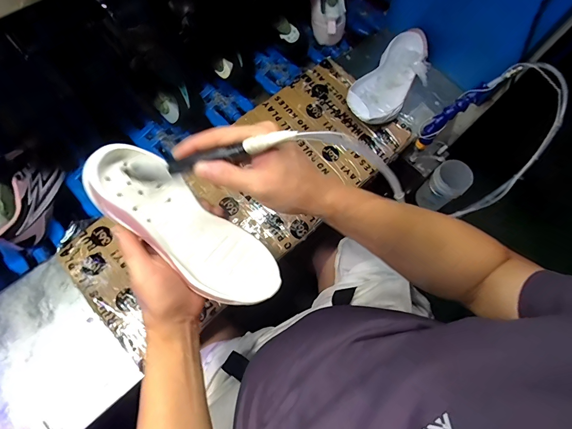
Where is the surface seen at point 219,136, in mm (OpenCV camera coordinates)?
(-60, -69, 302)

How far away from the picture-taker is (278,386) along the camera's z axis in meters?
0.330

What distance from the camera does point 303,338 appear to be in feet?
1.261

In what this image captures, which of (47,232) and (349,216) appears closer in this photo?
(349,216)

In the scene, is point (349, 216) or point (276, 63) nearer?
point (349, 216)

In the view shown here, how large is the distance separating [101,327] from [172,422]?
0.229 metres

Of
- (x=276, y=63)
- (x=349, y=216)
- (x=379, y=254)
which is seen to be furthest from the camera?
(x=276, y=63)

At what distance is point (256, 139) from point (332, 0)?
1.847 ft

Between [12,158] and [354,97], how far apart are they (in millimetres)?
564

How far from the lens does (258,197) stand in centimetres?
30.5

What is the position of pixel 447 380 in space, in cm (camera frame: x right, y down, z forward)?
(10.4, 10.7, 21.8)

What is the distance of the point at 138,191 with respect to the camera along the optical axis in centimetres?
36.1

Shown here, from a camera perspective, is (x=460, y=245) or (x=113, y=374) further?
(x=113, y=374)

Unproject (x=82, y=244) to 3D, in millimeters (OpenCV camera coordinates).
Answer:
(-314, 46, 521)

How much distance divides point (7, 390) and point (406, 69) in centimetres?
84.8

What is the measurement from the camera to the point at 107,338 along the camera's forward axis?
1.582 ft

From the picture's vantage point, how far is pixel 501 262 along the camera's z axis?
0.353m

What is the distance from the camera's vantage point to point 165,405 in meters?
0.328

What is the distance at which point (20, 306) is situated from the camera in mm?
492

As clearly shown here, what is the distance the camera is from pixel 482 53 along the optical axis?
2.408ft

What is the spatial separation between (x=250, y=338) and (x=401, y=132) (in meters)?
0.477

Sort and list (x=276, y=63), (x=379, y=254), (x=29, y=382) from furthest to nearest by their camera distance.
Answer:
(x=276, y=63)
(x=29, y=382)
(x=379, y=254)

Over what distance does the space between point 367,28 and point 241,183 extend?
2.190 ft
